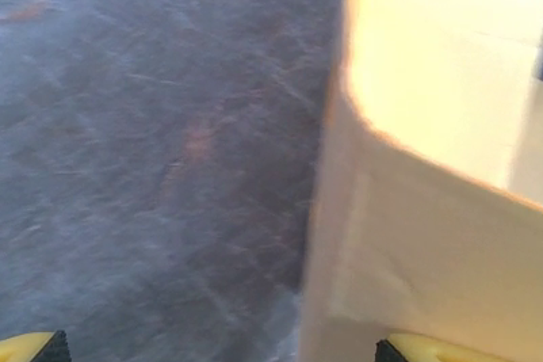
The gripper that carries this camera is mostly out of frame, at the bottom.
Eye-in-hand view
Q: How far must the arm move sideways so the gripper is aligned with the light orange-tan thin cardboard box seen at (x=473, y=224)? Answer in mm.
A: Right by 34 mm.
Q: How much distance separates the camera from the light orange-tan thin cardboard box? Answer in mm.
A: Approximately 71 mm.
Q: Up or down relative to the camera picture to get the arm pointing at the light orange-tan thin cardboard box?
A: Up.
